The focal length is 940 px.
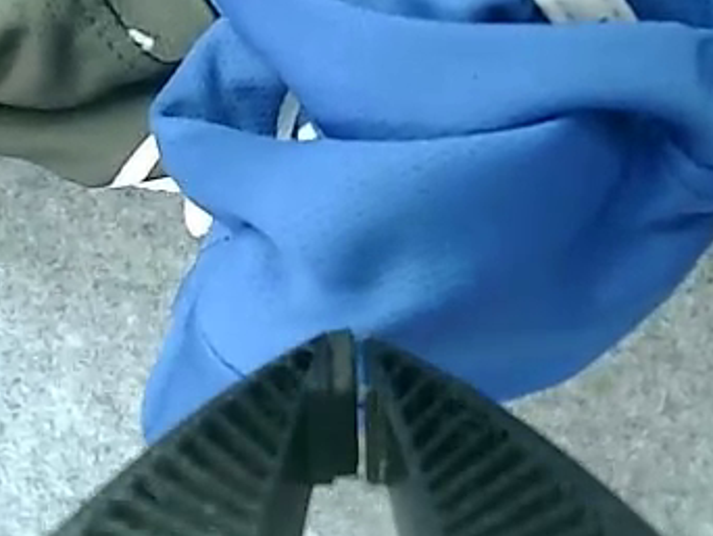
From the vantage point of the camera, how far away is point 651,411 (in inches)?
8.16

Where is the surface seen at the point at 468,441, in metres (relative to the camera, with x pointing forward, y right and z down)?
(0.105, 0.012, 0.019)

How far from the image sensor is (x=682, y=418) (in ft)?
0.675

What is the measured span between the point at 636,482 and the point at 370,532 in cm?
6.5

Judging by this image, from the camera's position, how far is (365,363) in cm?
12.2

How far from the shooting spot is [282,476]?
101 mm

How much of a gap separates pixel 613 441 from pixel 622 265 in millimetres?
89

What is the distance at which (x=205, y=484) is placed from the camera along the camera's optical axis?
0.098m

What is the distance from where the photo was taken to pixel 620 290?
0.135m

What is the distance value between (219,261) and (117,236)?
101 mm

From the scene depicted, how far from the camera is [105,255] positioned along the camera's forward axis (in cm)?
23.6

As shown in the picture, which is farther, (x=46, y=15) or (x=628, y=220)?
(x=46, y=15)

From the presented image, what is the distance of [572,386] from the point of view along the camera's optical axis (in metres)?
0.211

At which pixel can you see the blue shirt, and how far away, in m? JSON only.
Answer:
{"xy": [536, 111], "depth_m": 0.117}

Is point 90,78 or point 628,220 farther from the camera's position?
point 90,78

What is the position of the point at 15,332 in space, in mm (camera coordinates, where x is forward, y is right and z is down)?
(248, -87, 16)

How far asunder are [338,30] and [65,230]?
0.135m

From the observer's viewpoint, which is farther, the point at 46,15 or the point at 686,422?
the point at 686,422
